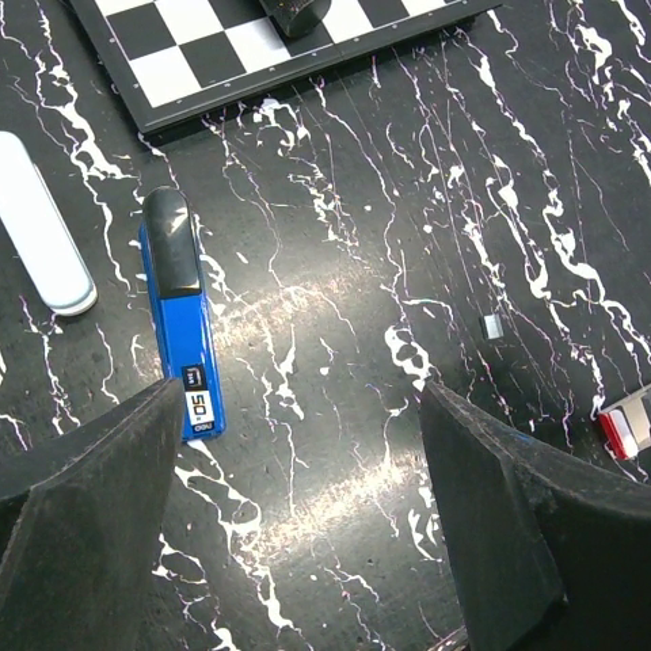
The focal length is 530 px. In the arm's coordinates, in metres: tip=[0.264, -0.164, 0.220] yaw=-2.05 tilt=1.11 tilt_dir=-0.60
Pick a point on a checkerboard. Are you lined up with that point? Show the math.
Checkerboard: at (179, 60)
Where the gripper would land, going straight down: (225, 424)
Error right in the image ≈ -0.044 m
Error up in the image ≈ 0.241 m
Image right, in the arm's axes = (cos(yaw), sin(yaw)) = (cos(-2.05), sin(-2.05)) = (-0.461, -0.887)
Image up, in the arm's axes = (-sin(yaw), cos(yaw)) = (0.887, -0.461)
Move = error right × image right + error up × image up = -0.044 × (-0.461, -0.887) + 0.241 × (0.887, -0.461) = (0.234, -0.072) m
Target = tip + move = (0.264, -0.164) + (0.234, -0.072) = (0.498, -0.236) m
Length of the move = √(0.234² + (-0.072)²) = 0.245 m
Lined up (within 0.02 m)? 0.245 ≥ 0.02, so no
